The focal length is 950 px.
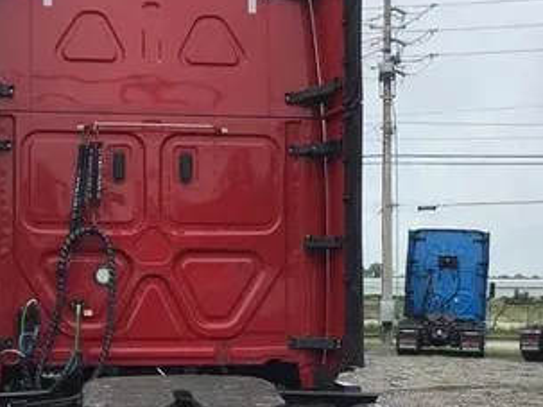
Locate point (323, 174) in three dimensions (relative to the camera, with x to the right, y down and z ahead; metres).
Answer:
(0.26, -0.14, 4.93)

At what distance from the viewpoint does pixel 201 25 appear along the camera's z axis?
16.4 feet

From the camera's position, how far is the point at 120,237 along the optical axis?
4.76m

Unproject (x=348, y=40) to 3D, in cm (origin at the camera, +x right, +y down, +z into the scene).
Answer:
(37, -79, 482)

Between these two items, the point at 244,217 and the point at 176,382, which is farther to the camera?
the point at 244,217

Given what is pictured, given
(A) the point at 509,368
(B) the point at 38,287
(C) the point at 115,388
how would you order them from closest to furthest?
(C) the point at 115,388, (B) the point at 38,287, (A) the point at 509,368

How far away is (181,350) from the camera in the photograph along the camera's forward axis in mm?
4825

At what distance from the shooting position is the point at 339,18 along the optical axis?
4904 mm

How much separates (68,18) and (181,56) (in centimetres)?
59

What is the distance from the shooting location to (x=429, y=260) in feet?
89.6

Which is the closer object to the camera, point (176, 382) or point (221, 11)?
point (176, 382)

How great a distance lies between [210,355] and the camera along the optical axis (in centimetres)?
483

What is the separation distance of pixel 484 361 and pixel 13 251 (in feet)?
72.4

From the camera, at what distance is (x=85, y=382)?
4.44m

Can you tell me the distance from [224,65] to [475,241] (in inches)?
901

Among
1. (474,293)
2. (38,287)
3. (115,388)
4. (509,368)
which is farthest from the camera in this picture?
(474,293)

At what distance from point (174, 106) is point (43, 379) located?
1.52 metres

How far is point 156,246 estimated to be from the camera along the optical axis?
479 centimetres

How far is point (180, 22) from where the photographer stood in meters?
4.97

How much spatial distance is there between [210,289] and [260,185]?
23.2 inches

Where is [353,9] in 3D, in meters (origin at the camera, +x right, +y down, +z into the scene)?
(0.40, -0.95, 4.86)

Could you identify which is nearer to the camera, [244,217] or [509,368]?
[244,217]

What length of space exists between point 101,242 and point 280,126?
1091 mm
